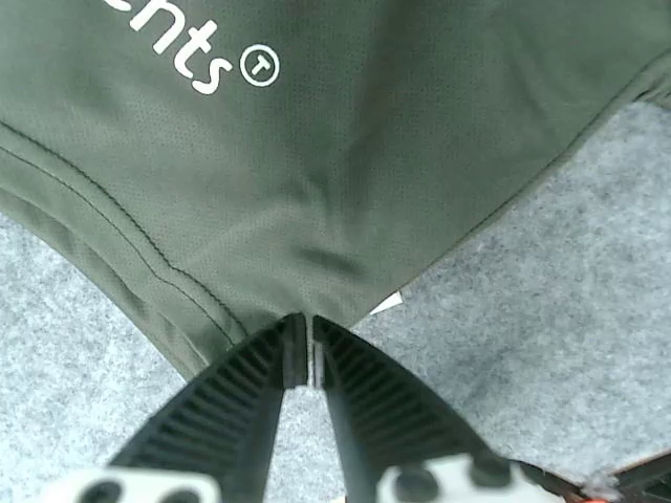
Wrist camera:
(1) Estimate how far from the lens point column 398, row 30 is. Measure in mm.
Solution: 147 millimeters
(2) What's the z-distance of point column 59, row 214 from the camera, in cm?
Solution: 17.0 centimeters
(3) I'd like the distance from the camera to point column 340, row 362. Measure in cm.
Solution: 11.2 centimeters
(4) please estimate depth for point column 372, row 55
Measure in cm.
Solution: 14.9 centimeters
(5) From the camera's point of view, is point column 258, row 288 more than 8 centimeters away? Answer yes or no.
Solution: yes
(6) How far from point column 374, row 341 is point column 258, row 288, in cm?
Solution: 5.1 centimeters
